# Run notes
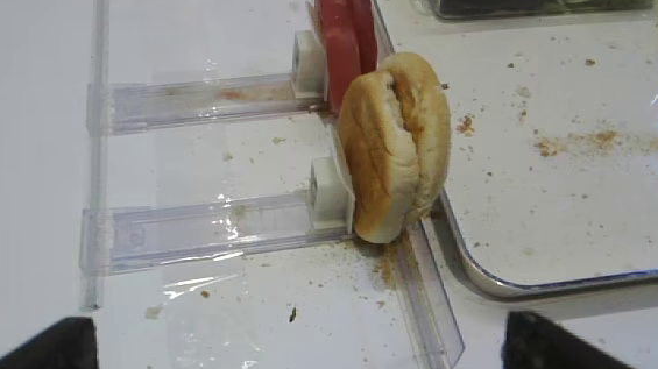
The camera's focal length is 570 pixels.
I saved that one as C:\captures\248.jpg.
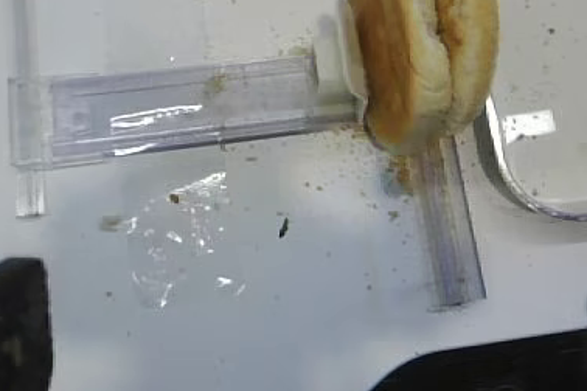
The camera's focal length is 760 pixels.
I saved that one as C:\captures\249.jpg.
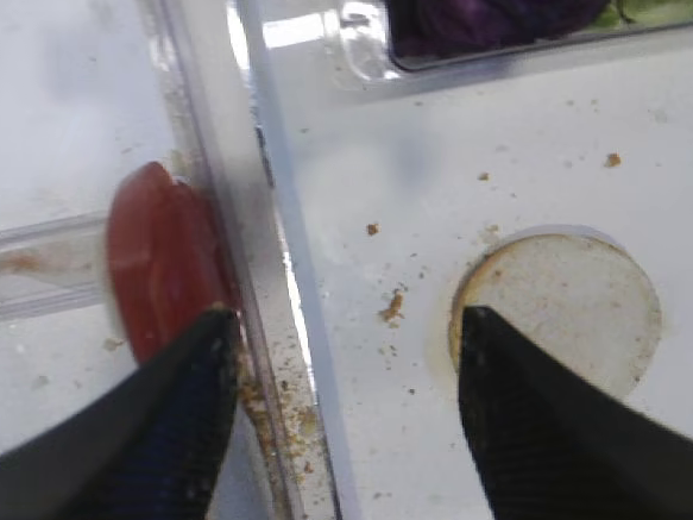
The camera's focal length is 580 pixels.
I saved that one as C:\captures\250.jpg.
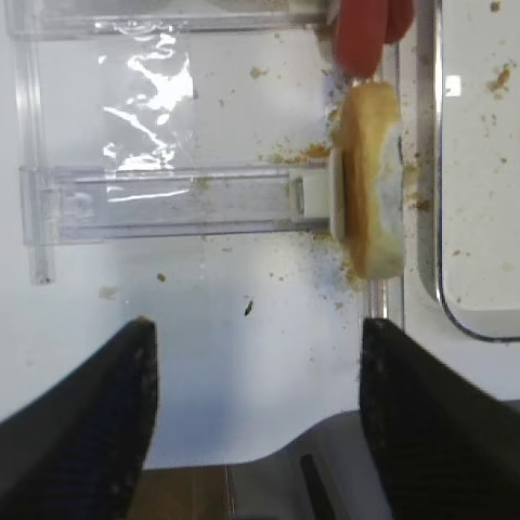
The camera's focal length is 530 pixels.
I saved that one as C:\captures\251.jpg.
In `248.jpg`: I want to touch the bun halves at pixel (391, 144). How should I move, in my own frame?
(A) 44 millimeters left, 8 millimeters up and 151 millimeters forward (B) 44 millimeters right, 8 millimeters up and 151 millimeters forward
B

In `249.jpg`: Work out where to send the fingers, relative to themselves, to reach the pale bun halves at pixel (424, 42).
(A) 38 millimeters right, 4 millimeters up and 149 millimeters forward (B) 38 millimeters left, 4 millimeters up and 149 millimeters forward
A

